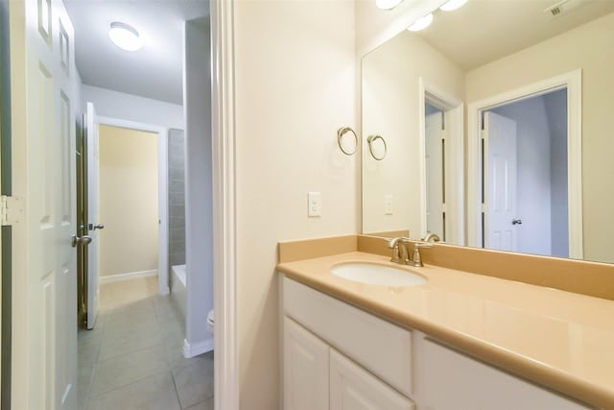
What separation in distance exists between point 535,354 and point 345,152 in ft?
3.45

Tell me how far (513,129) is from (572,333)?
733mm

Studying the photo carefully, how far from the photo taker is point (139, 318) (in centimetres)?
227

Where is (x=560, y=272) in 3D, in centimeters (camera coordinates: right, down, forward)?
(76, 20, 72)

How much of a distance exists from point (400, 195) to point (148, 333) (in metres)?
2.24

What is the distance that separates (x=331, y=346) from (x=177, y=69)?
2717mm

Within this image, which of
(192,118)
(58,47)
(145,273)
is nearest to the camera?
(58,47)

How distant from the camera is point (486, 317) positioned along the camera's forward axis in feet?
1.77

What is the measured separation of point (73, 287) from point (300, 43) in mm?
1630

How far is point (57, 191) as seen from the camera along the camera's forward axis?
3.19ft

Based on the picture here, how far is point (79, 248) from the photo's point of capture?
2076mm

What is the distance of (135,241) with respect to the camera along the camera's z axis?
3.59 m

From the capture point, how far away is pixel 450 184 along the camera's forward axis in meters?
1.10

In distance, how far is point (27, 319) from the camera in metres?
0.71

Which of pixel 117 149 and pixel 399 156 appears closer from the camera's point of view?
pixel 399 156

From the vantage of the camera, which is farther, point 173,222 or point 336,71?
point 173,222

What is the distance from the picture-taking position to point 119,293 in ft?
9.61

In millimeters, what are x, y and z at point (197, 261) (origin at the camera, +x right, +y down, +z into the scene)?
(-790, 407, 1739)

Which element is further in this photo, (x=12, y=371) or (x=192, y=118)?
(x=192, y=118)

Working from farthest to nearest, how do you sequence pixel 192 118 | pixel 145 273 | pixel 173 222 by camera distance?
1. pixel 145 273
2. pixel 173 222
3. pixel 192 118

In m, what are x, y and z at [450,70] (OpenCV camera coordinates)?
(0.63, -0.59, 1.06)

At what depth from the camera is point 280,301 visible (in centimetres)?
104

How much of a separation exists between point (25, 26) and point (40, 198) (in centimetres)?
51
